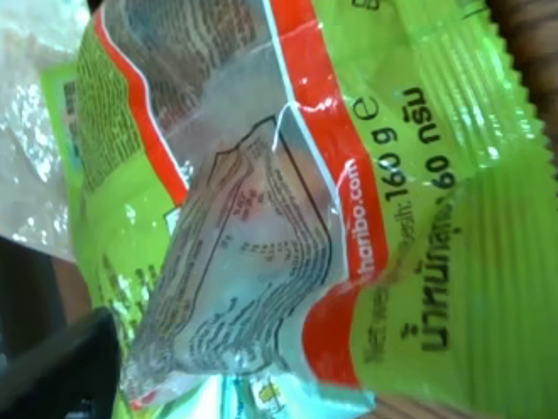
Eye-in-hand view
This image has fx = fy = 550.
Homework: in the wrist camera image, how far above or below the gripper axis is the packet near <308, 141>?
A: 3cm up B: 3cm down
A: 3cm up

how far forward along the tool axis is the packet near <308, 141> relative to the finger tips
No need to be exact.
2cm

